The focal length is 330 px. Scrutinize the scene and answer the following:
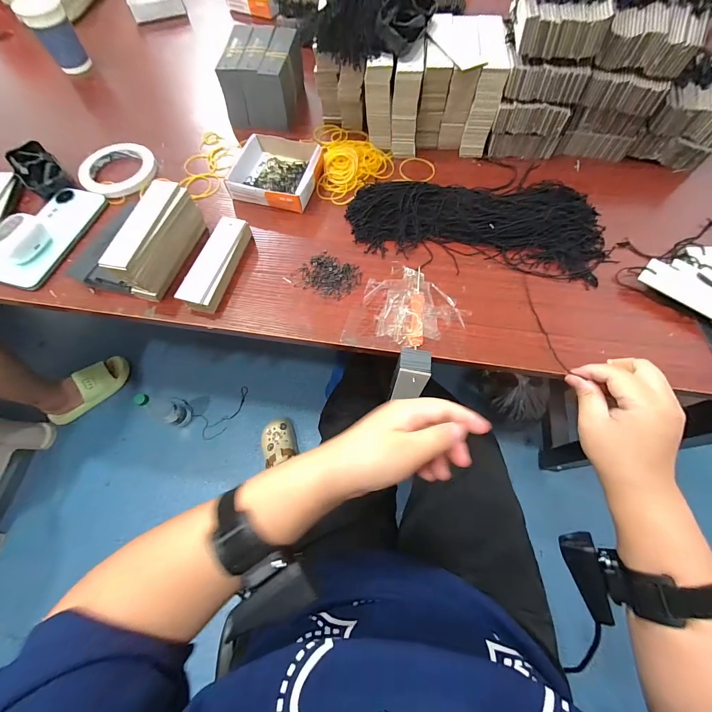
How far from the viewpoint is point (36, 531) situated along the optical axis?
1047 mm

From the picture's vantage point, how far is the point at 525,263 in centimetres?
40.2

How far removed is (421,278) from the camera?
39.4cm

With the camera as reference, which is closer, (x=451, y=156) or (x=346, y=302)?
(x=346, y=302)

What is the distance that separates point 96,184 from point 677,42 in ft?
2.410

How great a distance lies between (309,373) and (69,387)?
2.447 ft

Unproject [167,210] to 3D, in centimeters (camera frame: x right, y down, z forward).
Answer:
(-21.8, -16.9, 37.9)

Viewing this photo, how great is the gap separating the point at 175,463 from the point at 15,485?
47.4 cm

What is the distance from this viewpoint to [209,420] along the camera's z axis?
107.9 cm

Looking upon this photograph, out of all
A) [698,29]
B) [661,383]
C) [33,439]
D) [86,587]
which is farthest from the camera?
[33,439]

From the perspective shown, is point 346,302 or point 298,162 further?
point 298,162

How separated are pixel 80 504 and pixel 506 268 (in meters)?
1.440

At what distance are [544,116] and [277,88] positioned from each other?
370 millimetres

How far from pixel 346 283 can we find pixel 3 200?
0.502 m

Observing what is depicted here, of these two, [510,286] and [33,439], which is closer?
[510,286]

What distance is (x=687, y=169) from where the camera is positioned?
0.452 metres

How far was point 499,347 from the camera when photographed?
35.5 cm

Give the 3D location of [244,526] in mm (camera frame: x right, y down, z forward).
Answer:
(-83, 126, 242)

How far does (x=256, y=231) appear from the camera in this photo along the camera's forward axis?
43.5 centimetres

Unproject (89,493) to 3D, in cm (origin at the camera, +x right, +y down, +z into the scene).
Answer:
(-88.1, 45.5, 108.2)

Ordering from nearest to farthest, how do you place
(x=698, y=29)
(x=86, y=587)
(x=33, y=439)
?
1. (x=86, y=587)
2. (x=698, y=29)
3. (x=33, y=439)

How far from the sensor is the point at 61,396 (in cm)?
102.4

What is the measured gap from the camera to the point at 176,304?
39.6 cm
